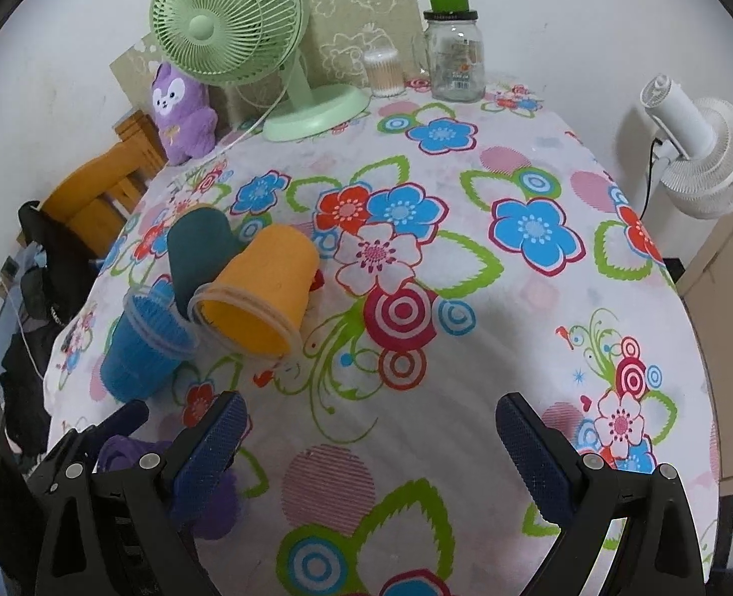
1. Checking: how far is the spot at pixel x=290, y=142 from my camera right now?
About 38.9 centimeters
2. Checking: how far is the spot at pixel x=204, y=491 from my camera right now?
About 7.0 centimeters
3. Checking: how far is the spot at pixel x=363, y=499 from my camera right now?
About 14.7 centimeters
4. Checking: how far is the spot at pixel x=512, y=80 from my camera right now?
About 39.8 centimeters
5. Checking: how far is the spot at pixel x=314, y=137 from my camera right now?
About 38.1 centimeters
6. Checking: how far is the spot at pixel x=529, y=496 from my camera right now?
About 12.6 centimeters
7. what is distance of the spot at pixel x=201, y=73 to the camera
About 27.5 centimeters
